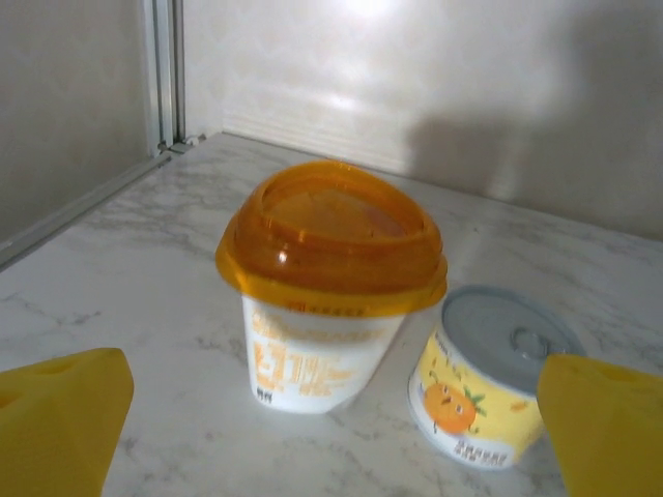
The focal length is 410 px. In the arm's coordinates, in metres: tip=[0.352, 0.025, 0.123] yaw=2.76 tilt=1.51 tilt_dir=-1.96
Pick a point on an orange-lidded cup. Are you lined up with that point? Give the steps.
Orange-lidded cup: at (332, 280)
Spot straight below the gripper: below the image
Gap right in the image: about 0.002 m
Gap up in the image: about 0.058 m
Image right, in the arm's axes = (cos(yaw), sin(yaw)) = (cos(2.76), sin(2.76)) = (-0.928, 0.372)
Image up, in the arm's axes = (-sin(yaw), cos(yaw)) = (-0.372, -0.928)
Move = gap right * image right + gap up * image up = 0.002 * (-0.928, 0.372) + 0.058 * (-0.372, -0.928) = (-0.023, -0.053) m
Target = tip + move = (0.352, 0.025) + (-0.023, -0.053) = (0.329, -0.028) m
Distance to move = sqrt((-0.023)^2 + (-0.053)^2) = 0.058 m
Lined up (within 0.02 m)? 0.058 >= 0.02, so no
